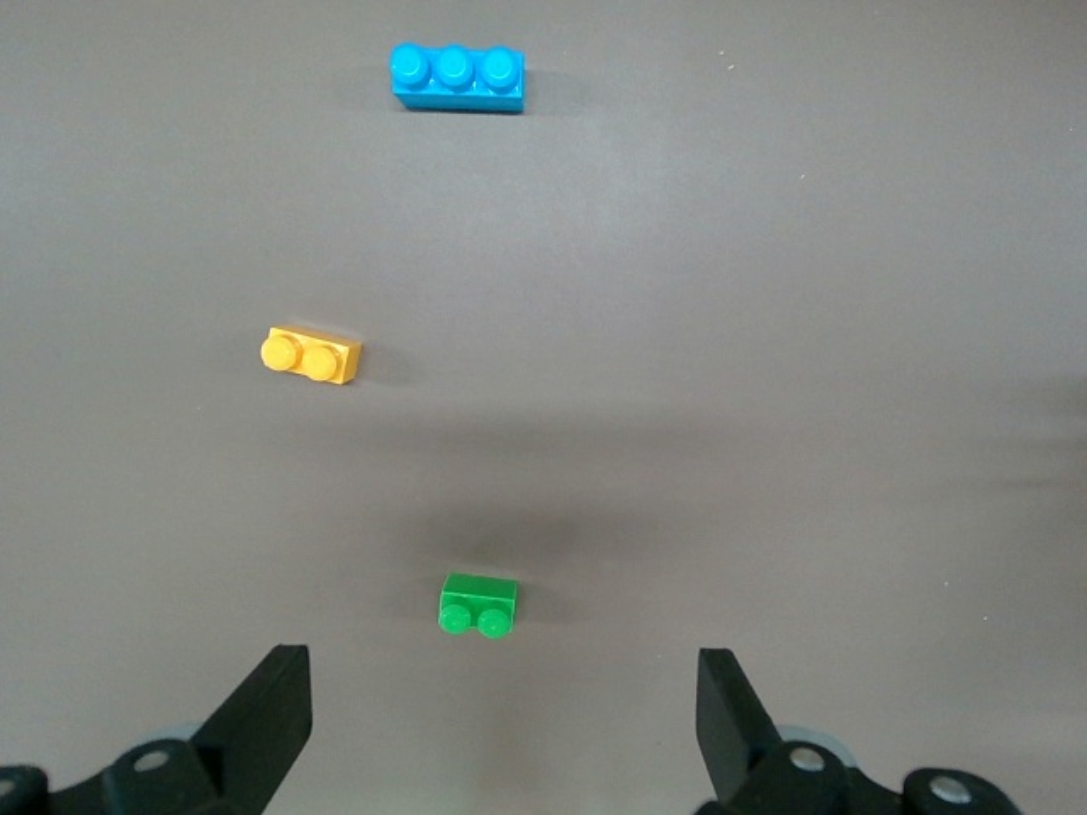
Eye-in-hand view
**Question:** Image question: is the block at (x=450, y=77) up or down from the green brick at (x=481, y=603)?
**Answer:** Up

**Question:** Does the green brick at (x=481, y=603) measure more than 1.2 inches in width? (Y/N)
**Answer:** Y

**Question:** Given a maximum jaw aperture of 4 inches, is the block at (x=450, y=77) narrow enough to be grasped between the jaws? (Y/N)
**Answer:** Y

